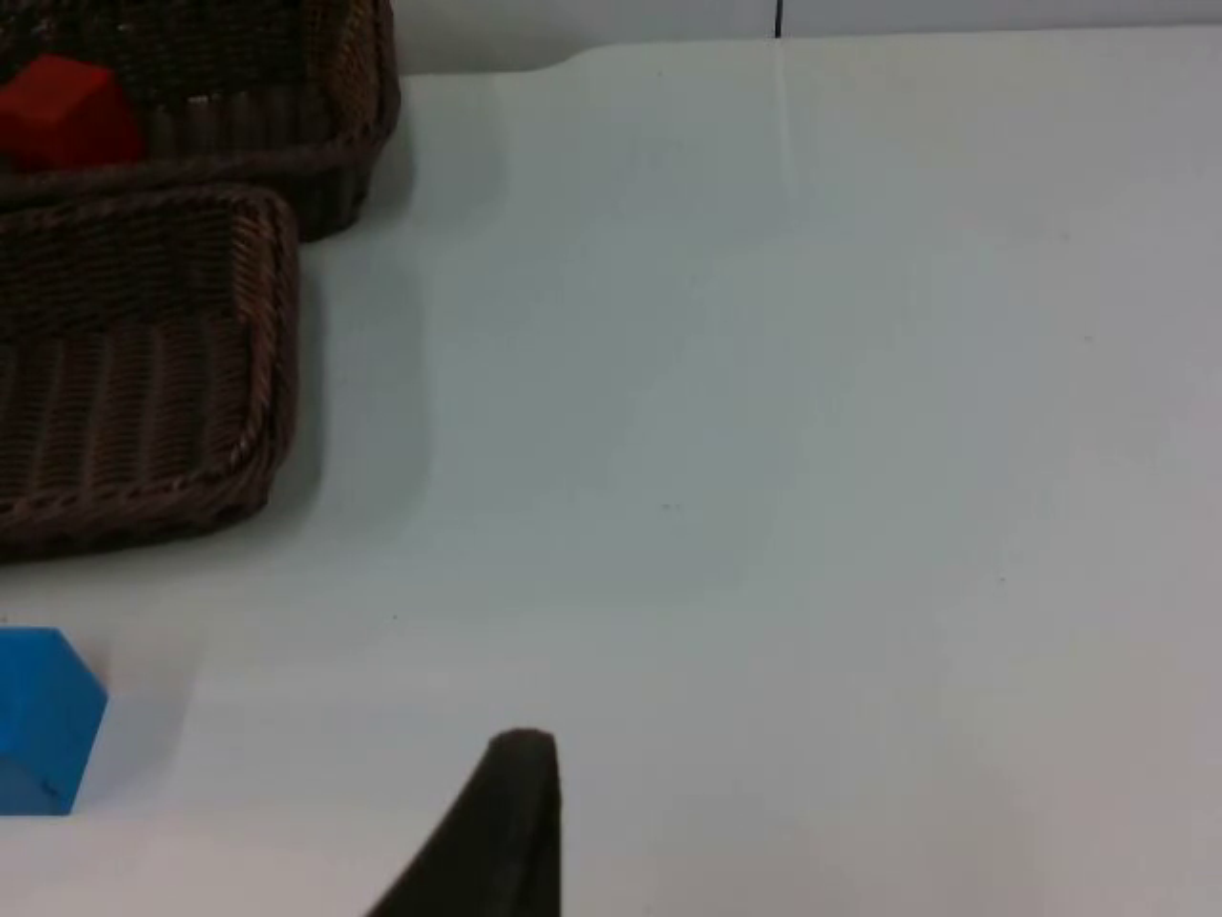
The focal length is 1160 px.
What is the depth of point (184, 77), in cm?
68.0
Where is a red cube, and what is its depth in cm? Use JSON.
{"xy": [65, 113], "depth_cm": 58.2}
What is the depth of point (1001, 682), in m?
0.432
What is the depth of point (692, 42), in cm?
72.8
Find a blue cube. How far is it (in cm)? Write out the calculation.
Position in the image: (52, 702)
Edges: (53, 631), (53, 814)
Size in pixels = 814 - 631 = 183 px
Physical size ≈ 6.5 cm
Distance from the camera = focal length × physical size / size in pixels = 1160 × 6.5 / 183 = 41.2 cm
